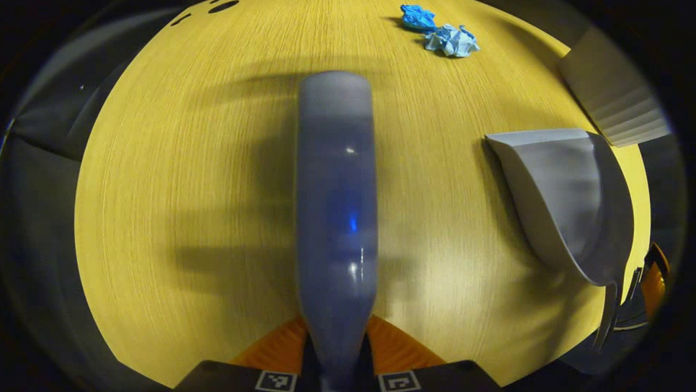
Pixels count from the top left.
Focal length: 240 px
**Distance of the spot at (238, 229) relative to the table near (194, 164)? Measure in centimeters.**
~7.3 cm

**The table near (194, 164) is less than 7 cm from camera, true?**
No

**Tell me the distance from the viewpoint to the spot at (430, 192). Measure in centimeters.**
~15.3 cm

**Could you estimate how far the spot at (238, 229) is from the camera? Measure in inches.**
~5.7 in

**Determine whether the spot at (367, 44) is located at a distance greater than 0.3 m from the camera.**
No

